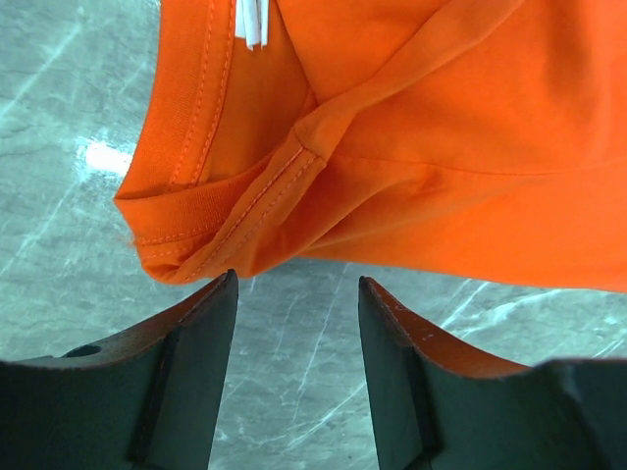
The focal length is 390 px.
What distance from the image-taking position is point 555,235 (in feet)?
0.68

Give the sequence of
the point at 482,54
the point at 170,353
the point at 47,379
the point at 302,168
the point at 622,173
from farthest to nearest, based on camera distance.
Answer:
1. the point at 622,173
2. the point at 482,54
3. the point at 302,168
4. the point at 170,353
5. the point at 47,379

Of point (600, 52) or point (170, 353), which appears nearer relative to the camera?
point (170, 353)

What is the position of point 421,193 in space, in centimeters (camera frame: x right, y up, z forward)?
(4.8, 1.8, 17.0)

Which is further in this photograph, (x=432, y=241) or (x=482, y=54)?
(x=432, y=241)

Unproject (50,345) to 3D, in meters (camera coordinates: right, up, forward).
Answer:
(-0.136, -0.057, 0.195)

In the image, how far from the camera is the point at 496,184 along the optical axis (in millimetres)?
172

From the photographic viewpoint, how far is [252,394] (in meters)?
0.23

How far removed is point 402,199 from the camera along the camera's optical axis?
0.556ft

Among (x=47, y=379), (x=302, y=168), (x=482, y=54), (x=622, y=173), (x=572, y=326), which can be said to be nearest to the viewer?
(x=47, y=379)

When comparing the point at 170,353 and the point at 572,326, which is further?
the point at 572,326

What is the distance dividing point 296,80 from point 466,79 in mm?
75

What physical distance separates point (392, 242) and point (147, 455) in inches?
5.79

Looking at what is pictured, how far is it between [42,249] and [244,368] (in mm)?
121

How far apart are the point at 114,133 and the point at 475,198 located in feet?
0.53

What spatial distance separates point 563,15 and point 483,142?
57mm

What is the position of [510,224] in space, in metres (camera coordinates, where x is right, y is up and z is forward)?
(0.104, 0.006, 0.201)

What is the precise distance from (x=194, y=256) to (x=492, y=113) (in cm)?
14.7

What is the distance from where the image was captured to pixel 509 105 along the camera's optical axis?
0.580 ft

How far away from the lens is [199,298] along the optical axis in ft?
0.37

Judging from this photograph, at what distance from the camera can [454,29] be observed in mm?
144

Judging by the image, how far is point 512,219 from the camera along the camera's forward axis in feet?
0.65

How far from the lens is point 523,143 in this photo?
17.5 centimetres
